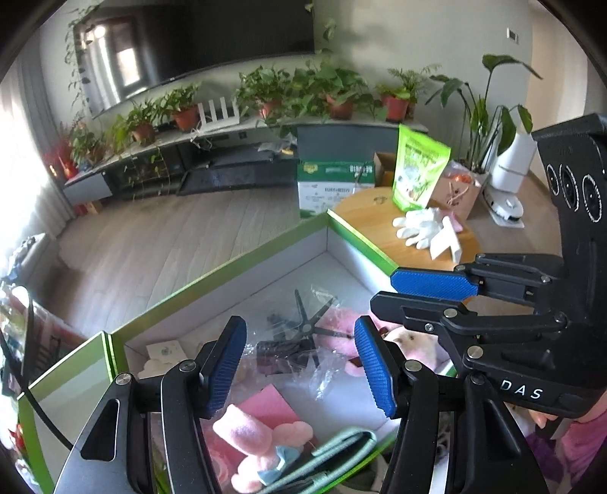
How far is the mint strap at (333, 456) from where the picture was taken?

4.6 inches

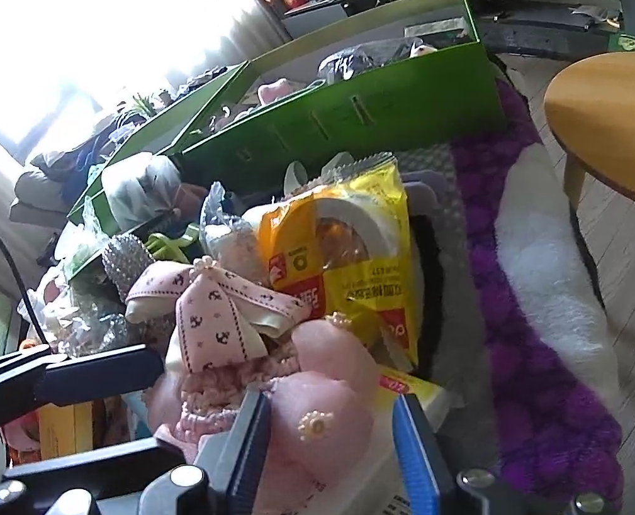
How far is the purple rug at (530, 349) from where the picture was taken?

5.4 inches

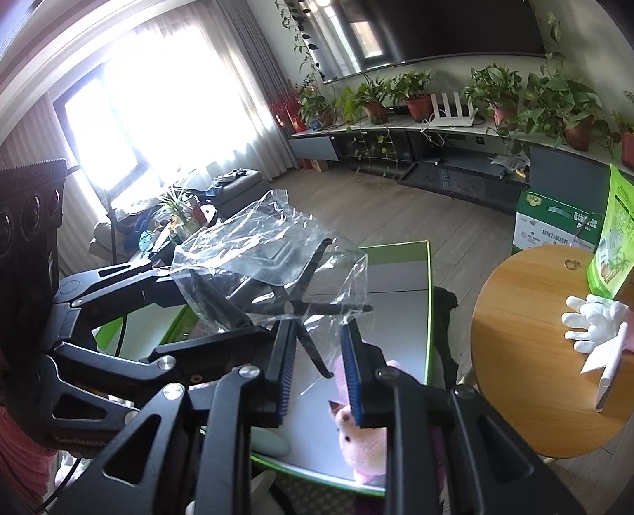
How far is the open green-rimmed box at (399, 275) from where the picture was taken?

9.9 inches

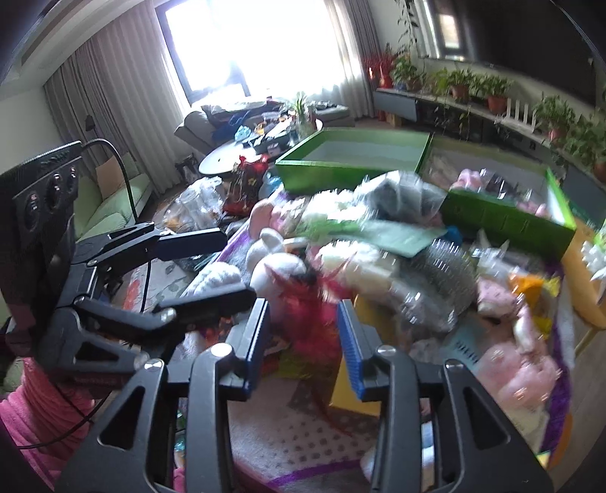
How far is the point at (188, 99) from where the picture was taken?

75.6 inches

